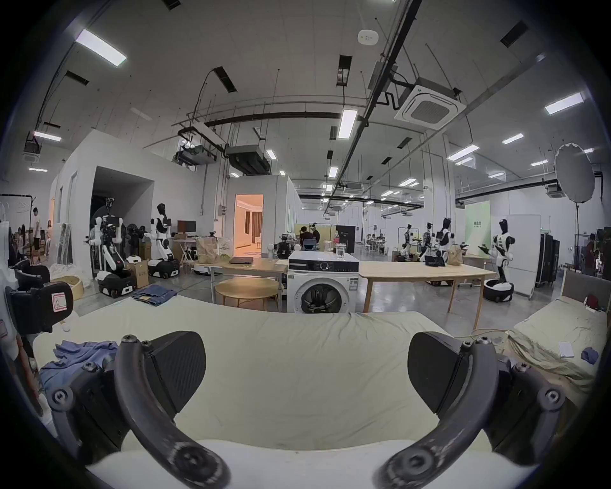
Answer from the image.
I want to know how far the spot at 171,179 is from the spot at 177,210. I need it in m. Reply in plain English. Somewhere around 0.99m.
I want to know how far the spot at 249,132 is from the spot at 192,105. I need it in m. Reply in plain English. Somewhere around 2.68m.
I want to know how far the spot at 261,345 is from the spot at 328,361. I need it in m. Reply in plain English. Somewhere around 0.29m.
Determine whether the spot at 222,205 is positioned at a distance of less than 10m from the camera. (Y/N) Y
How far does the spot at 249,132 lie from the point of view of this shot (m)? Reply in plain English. Roughly 6.25m.
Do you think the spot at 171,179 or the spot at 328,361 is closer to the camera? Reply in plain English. The closer one is the spot at 328,361.
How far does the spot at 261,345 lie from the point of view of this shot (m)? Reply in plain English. Its depth is about 0.68m.
